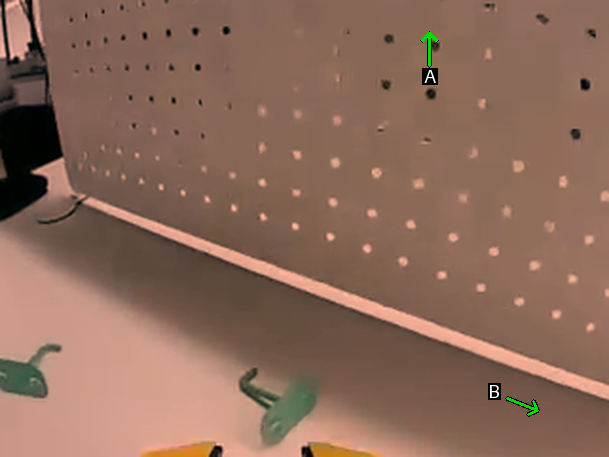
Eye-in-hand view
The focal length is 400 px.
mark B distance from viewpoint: 7.8 in
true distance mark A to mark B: 8.7 in
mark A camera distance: 7.0 in
